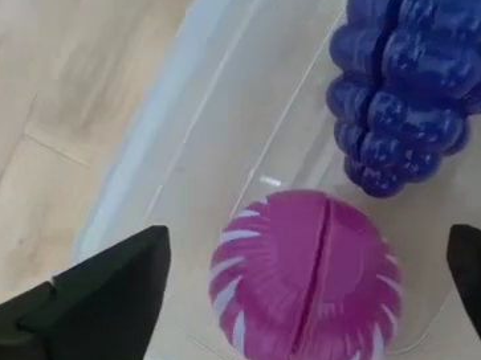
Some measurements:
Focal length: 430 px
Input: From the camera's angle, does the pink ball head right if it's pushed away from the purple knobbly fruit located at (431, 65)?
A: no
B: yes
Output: A: no
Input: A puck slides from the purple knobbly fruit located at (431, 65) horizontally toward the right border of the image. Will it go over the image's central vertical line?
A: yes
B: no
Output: B: no
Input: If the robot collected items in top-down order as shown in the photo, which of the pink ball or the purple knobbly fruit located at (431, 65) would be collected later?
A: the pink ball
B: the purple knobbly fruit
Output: A: the pink ball
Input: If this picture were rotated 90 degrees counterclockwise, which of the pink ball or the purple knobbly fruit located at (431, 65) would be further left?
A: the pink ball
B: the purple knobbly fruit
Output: B: the purple knobbly fruit
